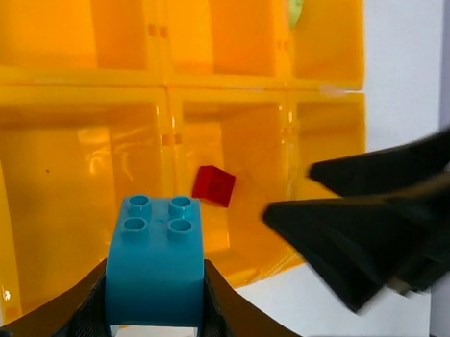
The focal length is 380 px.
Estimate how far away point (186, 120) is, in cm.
34.7
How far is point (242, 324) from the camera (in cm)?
8.5
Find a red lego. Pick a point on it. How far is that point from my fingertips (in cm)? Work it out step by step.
Where the fingertips would meet: at (157, 264), depth ≈ 14.9 cm
Red lego: at (214, 183), depth ≈ 34.8 cm
Ahead = object depth − fingertip depth = 34.8 − 14.9 = 19.9 cm
Right of the fingertips ≈ 4.5 cm
Down from the fingertips ≈ -5.0 cm
Total distance = √(ahead² + right² + down²) = √(19.9² + 4.5² + (-5.0)²) = 21.0 cm
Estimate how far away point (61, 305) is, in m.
0.10
